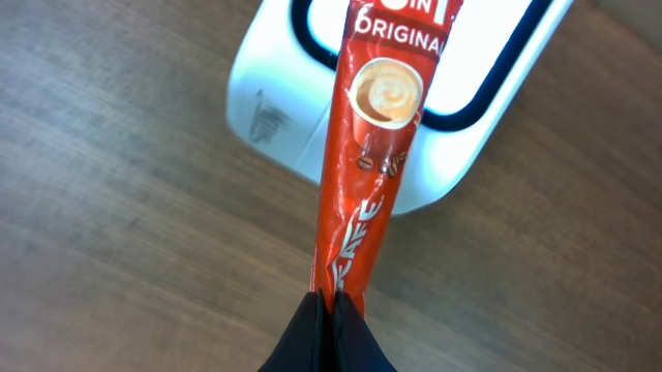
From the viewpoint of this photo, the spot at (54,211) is 5.6 inches away.
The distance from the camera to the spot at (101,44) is 6.1 inches.
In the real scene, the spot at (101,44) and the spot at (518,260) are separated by 9.6 inches, point to point.
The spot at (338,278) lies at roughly 3.5 inches from the camera.
